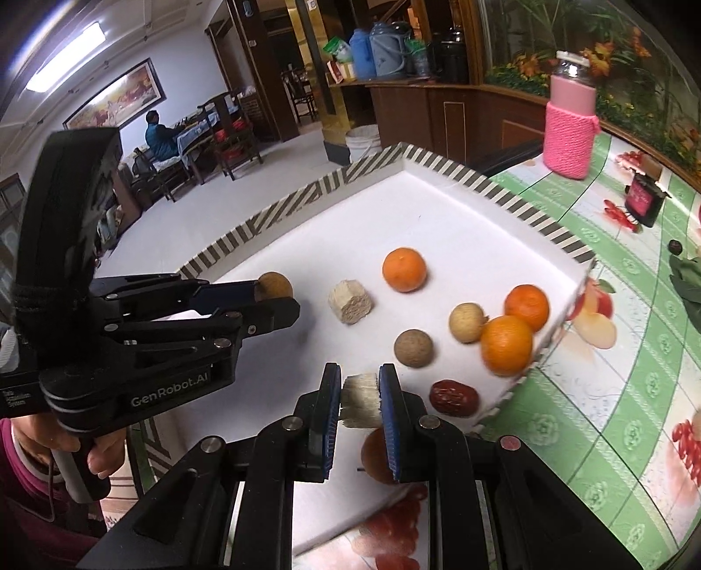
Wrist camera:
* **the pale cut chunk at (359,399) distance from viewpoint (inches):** 4.4
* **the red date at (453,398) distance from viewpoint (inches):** 5.1
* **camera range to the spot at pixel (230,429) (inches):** 5.9
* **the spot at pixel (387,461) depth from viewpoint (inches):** 4.2
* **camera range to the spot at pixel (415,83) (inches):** 38.2
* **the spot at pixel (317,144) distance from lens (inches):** 102.7
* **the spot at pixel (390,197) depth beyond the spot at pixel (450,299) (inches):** 2.8
